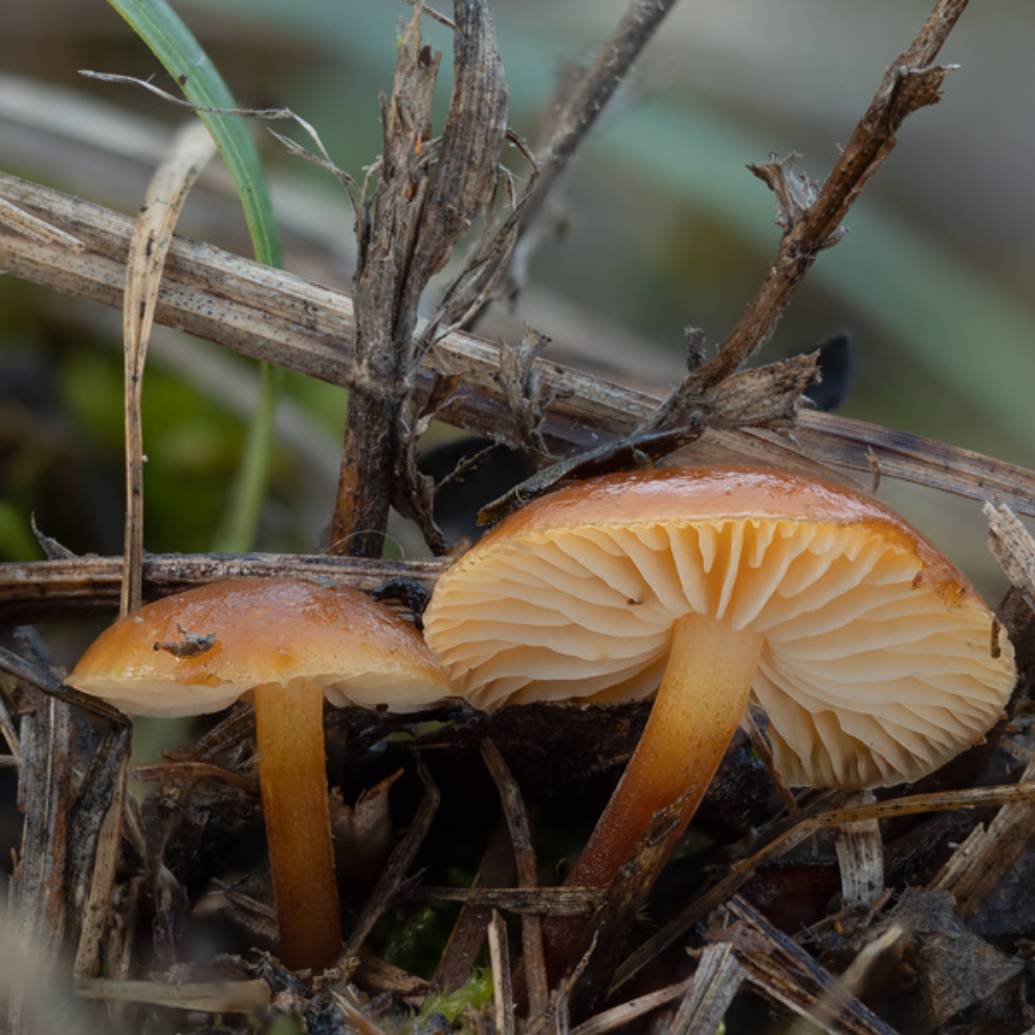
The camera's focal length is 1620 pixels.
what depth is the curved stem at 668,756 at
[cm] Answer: 8.7 centimeters.
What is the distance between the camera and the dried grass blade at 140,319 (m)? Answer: 0.094 meters.
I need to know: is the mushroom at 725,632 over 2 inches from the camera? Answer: Yes.
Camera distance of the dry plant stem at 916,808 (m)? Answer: 0.087 meters.
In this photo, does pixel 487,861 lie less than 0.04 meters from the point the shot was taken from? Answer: No.
